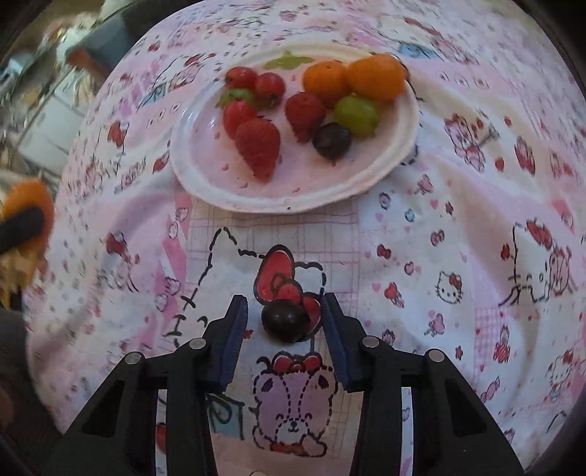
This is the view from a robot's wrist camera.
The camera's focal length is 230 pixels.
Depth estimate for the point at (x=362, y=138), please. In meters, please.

It's roughly 0.140 m from the lens.

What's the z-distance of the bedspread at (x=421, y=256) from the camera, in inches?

That's 4.3 in.

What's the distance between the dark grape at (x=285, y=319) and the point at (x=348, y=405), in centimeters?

I'd say 5.7 cm.

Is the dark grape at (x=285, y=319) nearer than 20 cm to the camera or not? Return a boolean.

true

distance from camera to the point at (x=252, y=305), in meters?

Close to 0.129 m.

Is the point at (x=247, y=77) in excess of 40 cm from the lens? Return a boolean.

false

